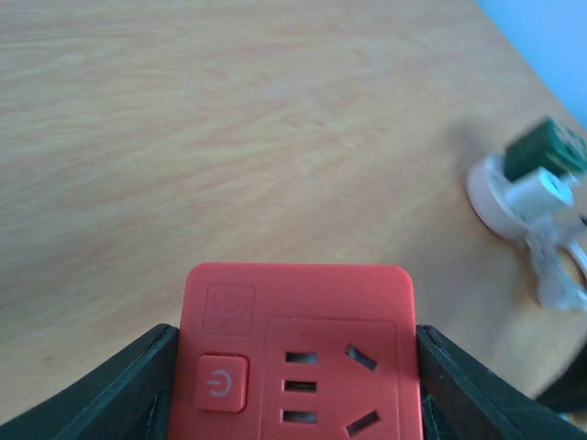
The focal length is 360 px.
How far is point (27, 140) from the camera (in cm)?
23.7
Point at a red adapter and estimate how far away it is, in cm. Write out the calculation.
Position in the image: (296, 352)
Edges: (178, 351), (415, 351)
Span in the image = 415 - 178 = 237 px
Real span ≈ 5.7 cm
Distance = focal length * real span / span in the image = 360 * 5.7 / 237 = 8.7 cm
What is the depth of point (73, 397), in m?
0.059
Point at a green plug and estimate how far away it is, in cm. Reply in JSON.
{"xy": [551, 147], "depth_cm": 35.8}
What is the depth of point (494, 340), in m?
0.333
